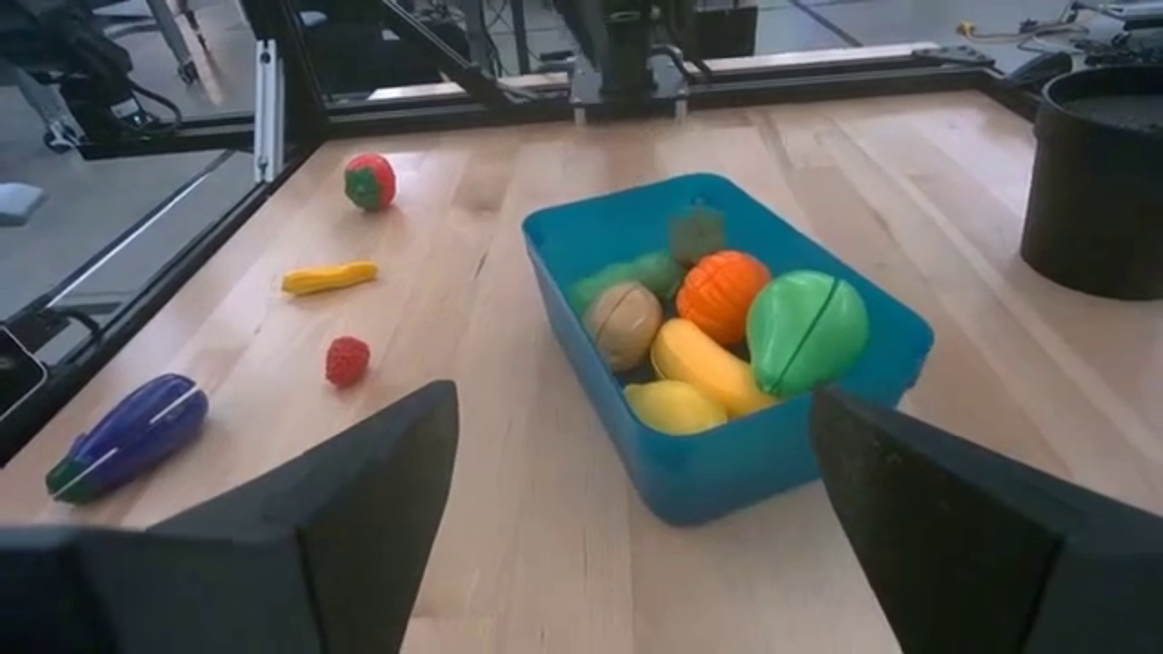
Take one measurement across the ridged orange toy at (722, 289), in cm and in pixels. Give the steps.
Physical size ≈ 4.6 cm
Edge pixels: (703, 330), (739, 253)
Apparent size = √((739 − 703)² + (330 − 253)²) = 85 px
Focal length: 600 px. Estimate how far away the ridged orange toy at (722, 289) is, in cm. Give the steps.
Distance from the camera = focal length × physical size ÷ apparent size = 600 × 4.6 ÷ 85 = 32.5 cm
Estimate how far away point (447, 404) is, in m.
0.10
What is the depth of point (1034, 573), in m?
0.06
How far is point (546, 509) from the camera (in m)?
0.27
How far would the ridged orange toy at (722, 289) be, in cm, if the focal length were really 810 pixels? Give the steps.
Distance from the camera = focal length × physical size ÷ apparent size = 810 × 4.6 ÷ 85 = 43.8 cm
